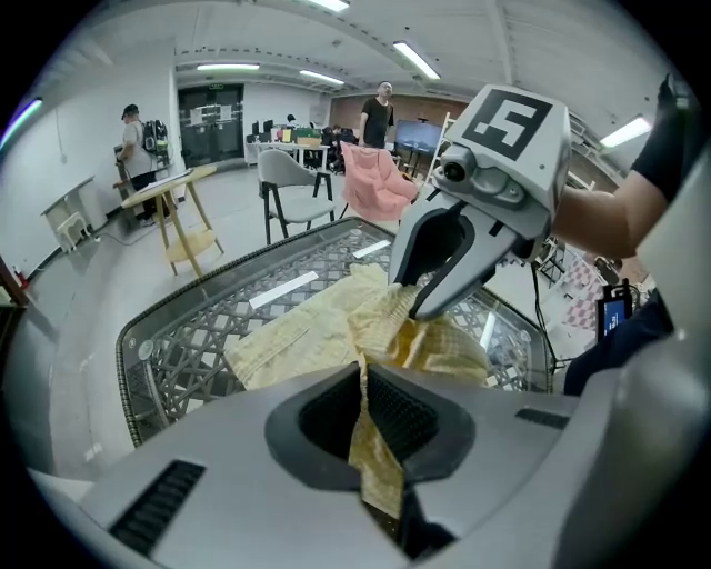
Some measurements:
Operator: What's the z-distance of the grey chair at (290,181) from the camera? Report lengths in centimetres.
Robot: 105.8 centimetres
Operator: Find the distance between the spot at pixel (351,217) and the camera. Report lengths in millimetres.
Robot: 486 millimetres
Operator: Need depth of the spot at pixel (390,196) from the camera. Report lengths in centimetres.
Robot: 156.5 centimetres
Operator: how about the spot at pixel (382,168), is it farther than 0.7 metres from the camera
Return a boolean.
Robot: true
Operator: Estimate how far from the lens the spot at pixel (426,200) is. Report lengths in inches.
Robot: 5.6 inches
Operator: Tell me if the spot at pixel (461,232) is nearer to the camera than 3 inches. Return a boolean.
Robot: false
